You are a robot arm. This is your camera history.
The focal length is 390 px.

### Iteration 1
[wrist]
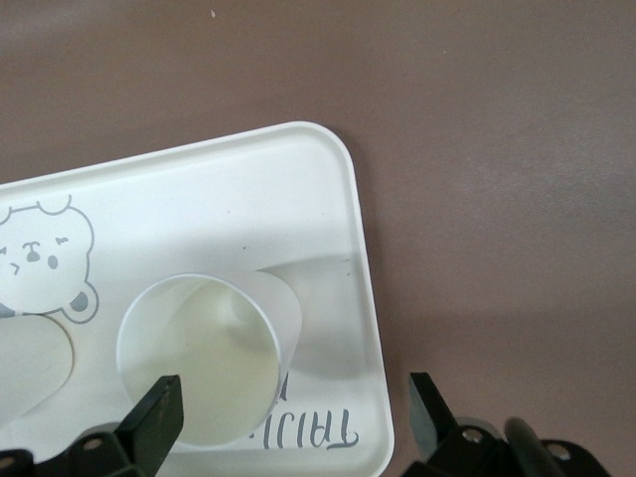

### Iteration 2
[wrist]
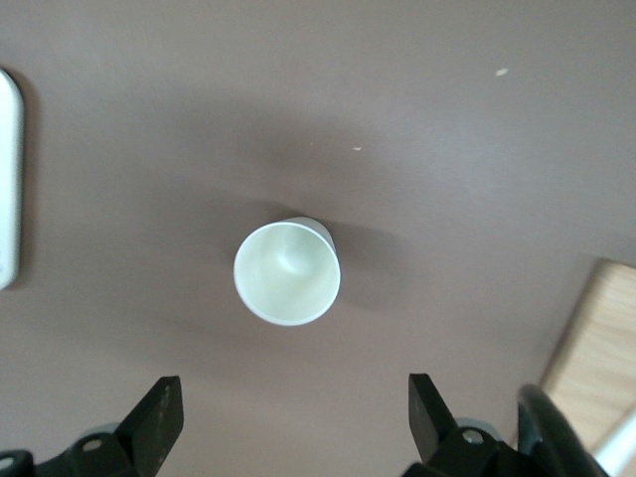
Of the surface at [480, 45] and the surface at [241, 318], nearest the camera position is the surface at [480, 45].
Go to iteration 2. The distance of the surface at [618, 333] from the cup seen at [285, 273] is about 29.0 centimetres.
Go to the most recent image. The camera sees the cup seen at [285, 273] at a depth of 35.1 centimetres.
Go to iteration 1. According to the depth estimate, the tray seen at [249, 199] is 24.2 centimetres from the camera.
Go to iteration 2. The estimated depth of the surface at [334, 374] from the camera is 37.6 centimetres.
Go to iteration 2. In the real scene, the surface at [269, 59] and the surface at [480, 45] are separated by 16.9 centimetres, point to point.
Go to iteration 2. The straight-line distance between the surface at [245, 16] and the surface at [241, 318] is 26.7 centimetres.
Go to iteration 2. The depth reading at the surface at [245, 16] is 31.3 centimetres.
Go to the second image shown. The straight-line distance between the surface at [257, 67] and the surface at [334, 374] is 28.9 centimetres.
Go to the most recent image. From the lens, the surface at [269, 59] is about 31.8 centimetres away.
